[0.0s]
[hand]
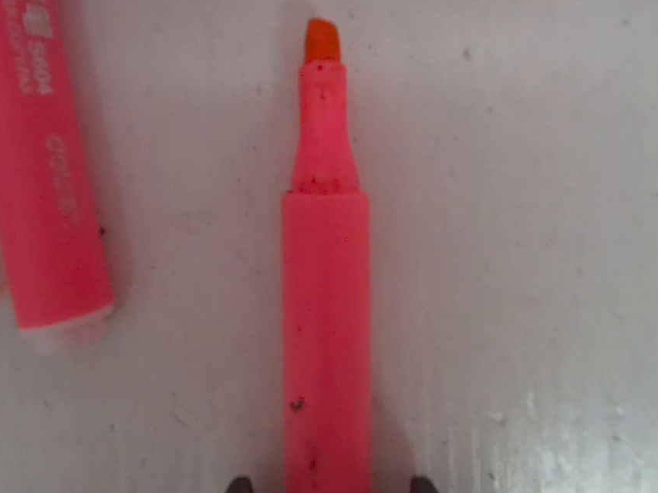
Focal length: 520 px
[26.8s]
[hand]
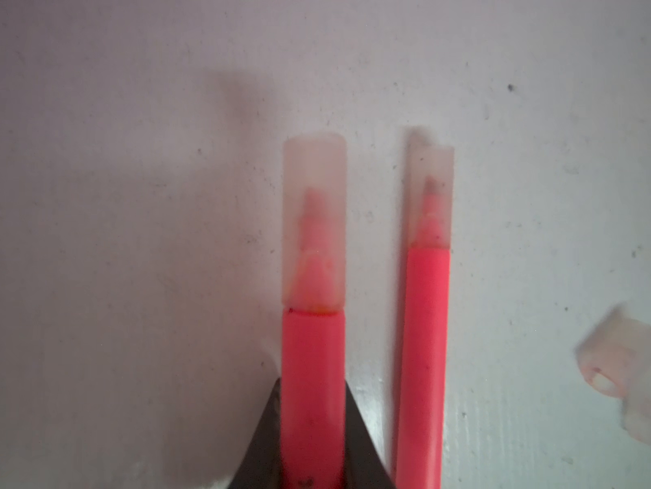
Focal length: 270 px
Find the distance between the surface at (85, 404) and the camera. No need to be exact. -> 80 millimeters.
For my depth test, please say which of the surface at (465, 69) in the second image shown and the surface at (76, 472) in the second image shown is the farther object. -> The surface at (465, 69) in the second image shown.
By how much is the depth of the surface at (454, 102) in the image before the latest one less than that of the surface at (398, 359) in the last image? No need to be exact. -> 23 millimeters.
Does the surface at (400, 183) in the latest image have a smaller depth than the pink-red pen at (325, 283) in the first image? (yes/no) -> No.
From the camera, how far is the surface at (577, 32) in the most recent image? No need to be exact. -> 138 millimeters.
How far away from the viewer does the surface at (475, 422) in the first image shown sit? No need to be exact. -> 97 millimeters.
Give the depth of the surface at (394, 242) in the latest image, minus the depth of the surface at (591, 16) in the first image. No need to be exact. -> 25 millimeters.
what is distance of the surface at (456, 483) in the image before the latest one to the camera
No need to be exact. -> 99 millimeters.
